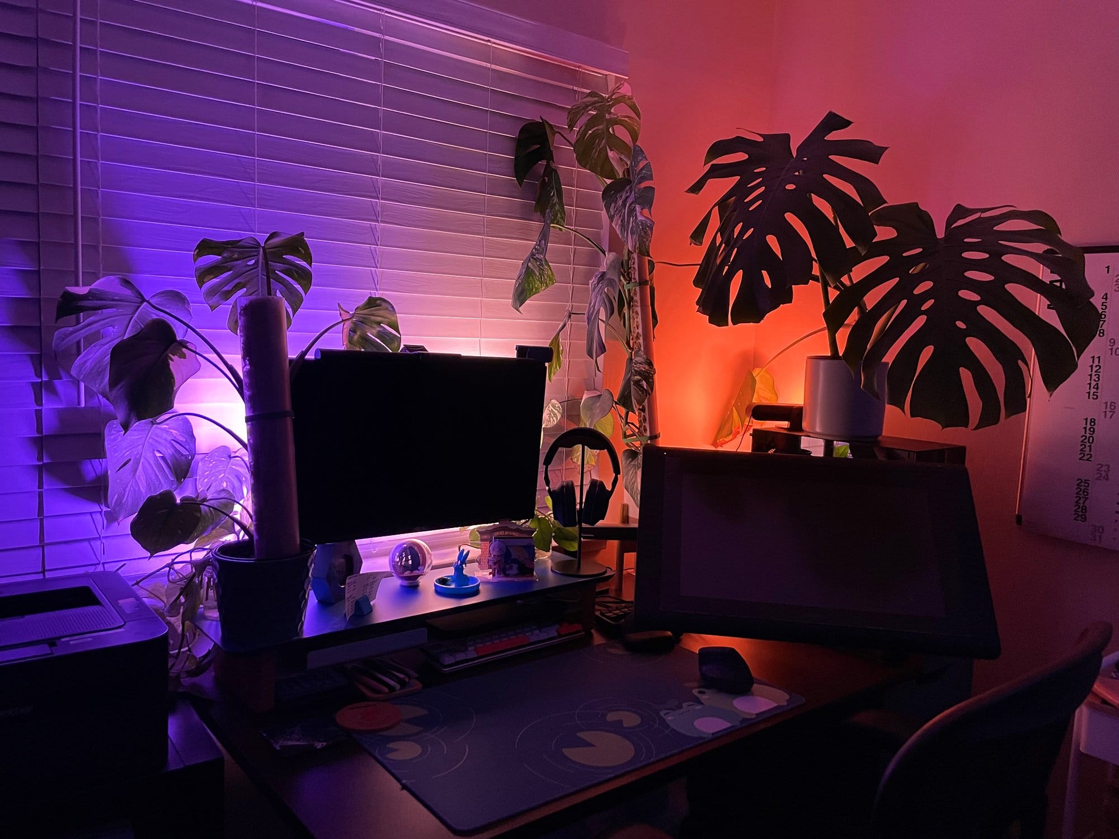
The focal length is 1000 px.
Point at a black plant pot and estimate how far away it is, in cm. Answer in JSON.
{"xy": [259, 595], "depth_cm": 149.8}
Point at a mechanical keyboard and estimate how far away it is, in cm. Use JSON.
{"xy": [498, 643], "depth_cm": 172.3}
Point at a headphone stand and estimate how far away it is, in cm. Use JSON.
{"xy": [577, 560], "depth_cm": 191.1}
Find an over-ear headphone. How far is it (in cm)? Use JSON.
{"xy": [594, 485], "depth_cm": 190.7}
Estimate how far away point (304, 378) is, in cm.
160.1
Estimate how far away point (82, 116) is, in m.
1.60
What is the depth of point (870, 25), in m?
2.34
